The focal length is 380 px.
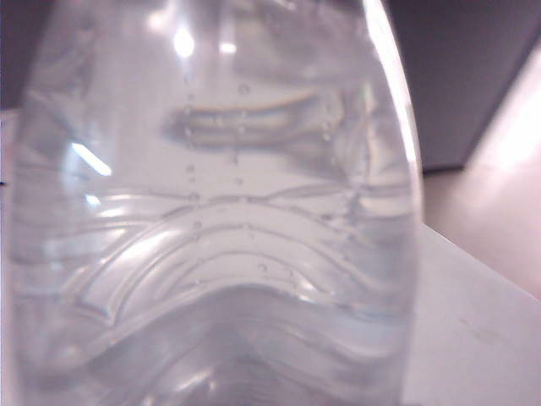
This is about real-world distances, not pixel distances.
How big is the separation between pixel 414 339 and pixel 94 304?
0.22 meters

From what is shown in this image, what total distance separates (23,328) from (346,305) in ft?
0.68

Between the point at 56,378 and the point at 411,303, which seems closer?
the point at 56,378

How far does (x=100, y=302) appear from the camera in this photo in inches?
9.52

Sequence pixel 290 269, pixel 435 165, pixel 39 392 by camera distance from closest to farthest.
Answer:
pixel 39 392, pixel 290 269, pixel 435 165

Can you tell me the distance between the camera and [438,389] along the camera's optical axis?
24.5cm

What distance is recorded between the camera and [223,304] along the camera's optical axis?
0.26 meters

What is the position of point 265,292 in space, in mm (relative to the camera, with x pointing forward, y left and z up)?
(268, 7, -63)

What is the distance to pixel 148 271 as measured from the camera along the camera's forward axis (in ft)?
0.85

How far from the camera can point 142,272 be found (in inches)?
10.18

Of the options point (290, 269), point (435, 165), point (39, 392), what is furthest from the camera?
point (435, 165)

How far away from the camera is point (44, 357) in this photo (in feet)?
0.71

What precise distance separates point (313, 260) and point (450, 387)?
0.12m

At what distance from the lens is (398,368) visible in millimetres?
251

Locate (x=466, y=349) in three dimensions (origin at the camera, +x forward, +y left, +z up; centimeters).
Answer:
(27.4, -13.5, -10.5)

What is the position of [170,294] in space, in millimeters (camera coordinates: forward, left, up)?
(252, 69, -61)

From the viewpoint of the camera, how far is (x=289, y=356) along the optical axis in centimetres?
23.8

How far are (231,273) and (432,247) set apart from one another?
0.20 metres

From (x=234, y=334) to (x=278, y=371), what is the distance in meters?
0.04

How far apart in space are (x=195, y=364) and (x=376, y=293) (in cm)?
14.6

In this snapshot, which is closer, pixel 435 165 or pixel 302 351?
pixel 302 351

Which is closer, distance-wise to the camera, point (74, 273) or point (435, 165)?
point (74, 273)

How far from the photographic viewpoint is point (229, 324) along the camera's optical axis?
0.24 metres
